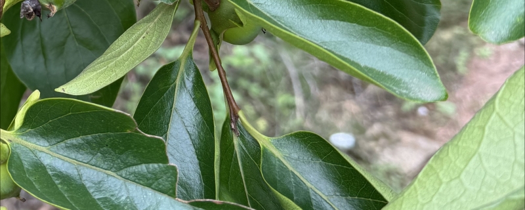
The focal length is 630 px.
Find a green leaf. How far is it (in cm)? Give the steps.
Location: (182, 122)
Opposite edges: (196, 23), (197, 198)
Apparent span = √((197 − 196)² + (198 − 23)²) = 175 px
True span ≈ 10.6 cm
Distance from the camera = focal length × true span / apparent span = 630 × 10.6 / 175 = 38.2 cm
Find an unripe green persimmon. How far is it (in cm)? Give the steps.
Location: (241, 34)
Opposite edges: (222, 39), (262, 28)
Apparent span = √((262 − 222)² + (39 − 28)²) = 41 px
True span ≈ 2.5 cm
Distance from the camera = focal length × true span / apparent span = 630 × 2.5 / 41 = 38.4 cm
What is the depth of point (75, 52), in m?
0.474
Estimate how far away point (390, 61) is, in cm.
30.6
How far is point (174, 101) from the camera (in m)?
0.386
